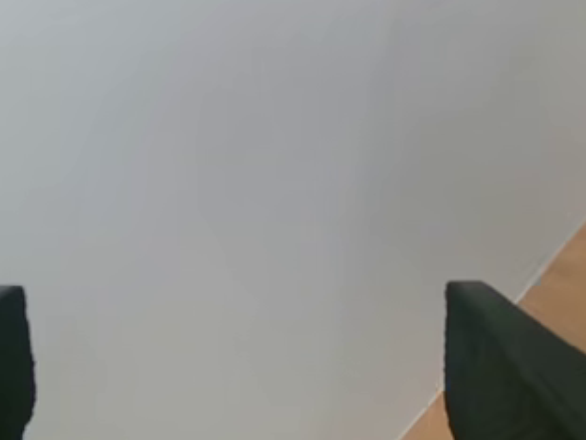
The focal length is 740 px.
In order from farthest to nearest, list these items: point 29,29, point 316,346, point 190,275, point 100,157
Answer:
point 316,346
point 190,275
point 100,157
point 29,29

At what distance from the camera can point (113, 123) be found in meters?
0.41

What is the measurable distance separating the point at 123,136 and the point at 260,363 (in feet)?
0.65

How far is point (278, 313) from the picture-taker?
51.4 cm

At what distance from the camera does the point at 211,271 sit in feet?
1.57

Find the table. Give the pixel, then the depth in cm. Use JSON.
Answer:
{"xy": [581, 277], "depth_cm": 55.4}

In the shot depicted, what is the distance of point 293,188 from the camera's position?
1.568ft

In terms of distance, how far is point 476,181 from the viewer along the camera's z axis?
0.54 meters

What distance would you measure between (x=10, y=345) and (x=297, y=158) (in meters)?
0.36

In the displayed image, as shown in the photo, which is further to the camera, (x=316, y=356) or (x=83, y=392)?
(x=316, y=356)

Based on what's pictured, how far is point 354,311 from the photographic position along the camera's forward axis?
54.2 centimetres

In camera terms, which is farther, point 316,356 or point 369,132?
point 316,356

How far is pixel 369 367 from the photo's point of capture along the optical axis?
571 mm

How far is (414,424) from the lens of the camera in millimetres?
579

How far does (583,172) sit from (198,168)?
1.064 ft

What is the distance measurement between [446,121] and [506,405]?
1.431 ft

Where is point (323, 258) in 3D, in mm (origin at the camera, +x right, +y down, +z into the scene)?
(22, 25, 512)

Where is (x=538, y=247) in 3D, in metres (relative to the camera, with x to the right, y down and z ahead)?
(0.199, 0.021, 0.597)
